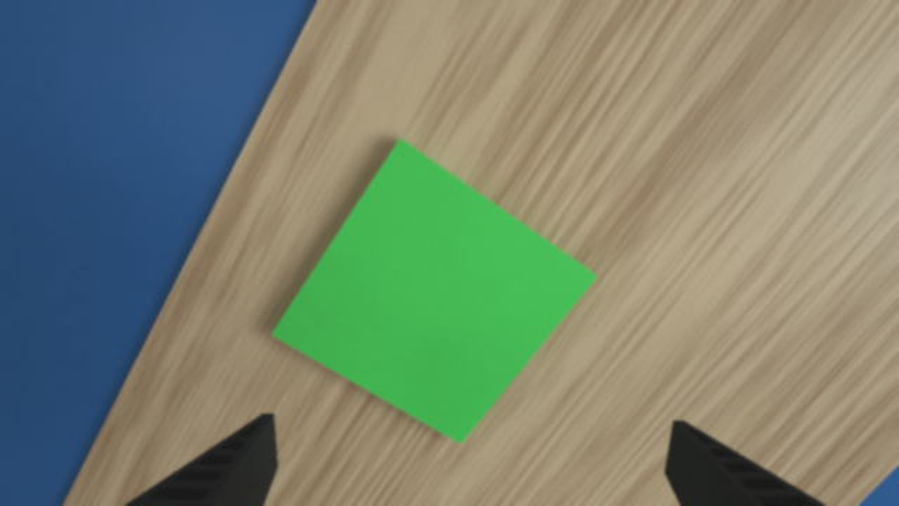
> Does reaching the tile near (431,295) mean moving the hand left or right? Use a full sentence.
Relative to the gripper, the tile near (431,295) is on the left.
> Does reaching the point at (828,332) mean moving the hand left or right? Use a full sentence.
Relative to the gripper, the point at (828,332) is on the right.
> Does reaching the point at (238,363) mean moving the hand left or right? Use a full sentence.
Relative to the gripper, the point at (238,363) is on the left.
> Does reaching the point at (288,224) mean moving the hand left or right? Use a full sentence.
Relative to the gripper, the point at (288,224) is on the left.
